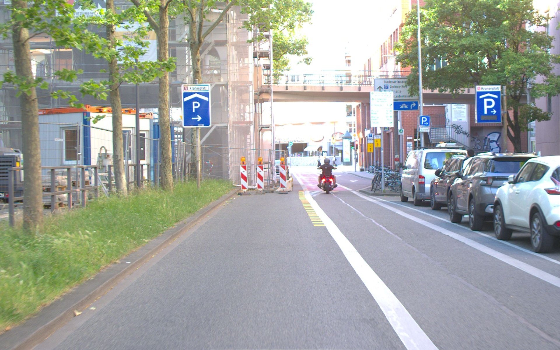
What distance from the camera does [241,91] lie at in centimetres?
4862

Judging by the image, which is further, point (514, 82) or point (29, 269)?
point (514, 82)

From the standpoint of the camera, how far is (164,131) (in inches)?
1544

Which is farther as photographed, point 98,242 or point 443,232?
point 443,232

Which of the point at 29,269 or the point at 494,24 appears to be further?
the point at 494,24

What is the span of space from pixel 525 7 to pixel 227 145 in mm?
22281

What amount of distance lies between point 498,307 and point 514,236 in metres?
8.23

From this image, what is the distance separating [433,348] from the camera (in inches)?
324

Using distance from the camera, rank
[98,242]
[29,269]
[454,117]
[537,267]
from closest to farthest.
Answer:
[29,269] → [98,242] → [537,267] → [454,117]

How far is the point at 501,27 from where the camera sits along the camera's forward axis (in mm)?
42810

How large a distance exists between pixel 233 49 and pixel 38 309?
153 ft

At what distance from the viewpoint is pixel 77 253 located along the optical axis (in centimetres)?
1162

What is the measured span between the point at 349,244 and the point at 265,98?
1576 inches

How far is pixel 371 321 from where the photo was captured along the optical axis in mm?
9591

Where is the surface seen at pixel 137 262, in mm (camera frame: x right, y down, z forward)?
(-1953, 1254, 13846)

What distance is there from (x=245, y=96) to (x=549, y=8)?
16.2 meters

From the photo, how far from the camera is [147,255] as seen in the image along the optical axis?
48.2ft

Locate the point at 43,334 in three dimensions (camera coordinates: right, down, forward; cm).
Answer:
(-193, 134, 824)

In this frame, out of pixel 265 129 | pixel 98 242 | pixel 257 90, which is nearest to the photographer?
pixel 98 242

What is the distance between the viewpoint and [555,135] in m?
50.1

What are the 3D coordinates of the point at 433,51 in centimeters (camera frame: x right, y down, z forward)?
(664, -509, 4269)

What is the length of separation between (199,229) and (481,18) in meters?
26.0

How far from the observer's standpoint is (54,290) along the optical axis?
10.2 m
